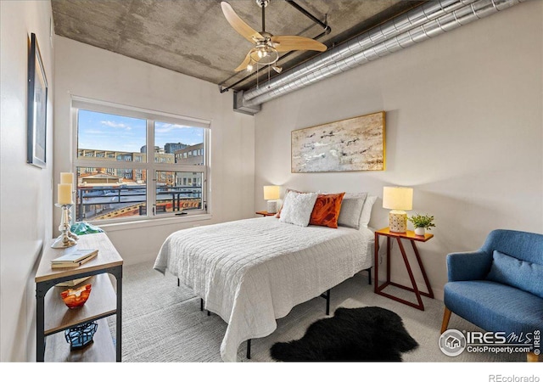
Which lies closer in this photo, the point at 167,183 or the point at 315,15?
the point at 315,15

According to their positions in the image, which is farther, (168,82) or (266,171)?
(266,171)

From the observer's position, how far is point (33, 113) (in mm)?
1302

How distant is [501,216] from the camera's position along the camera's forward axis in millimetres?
2170

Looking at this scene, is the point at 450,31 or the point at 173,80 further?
the point at 173,80

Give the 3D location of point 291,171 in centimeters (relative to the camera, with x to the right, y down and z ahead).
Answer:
(36, -35, 416)

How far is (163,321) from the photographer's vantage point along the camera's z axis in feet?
6.91

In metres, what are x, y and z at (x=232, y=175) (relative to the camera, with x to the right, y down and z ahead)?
(-0.81, -0.32, 4.71)

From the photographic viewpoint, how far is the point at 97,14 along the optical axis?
258 centimetres

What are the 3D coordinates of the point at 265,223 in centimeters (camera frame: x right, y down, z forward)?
(-9, 44, 310)

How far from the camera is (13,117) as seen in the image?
3.26ft

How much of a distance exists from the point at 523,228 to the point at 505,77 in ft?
4.60

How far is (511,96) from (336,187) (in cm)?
201

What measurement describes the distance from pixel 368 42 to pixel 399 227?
7.08 ft

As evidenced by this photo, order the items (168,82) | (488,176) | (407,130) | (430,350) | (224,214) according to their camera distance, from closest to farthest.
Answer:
(430,350), (488,176), (407,130), (168,82), (224,214)

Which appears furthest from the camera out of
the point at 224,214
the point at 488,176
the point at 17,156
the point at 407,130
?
the point at 224,214

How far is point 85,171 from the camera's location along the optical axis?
10.8ft

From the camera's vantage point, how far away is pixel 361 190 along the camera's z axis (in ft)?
10.5

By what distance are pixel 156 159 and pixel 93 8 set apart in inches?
78.5

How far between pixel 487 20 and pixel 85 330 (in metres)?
4.32

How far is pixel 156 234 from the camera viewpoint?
3789mm

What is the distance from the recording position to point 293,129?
13.5ft

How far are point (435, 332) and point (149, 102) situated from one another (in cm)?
456
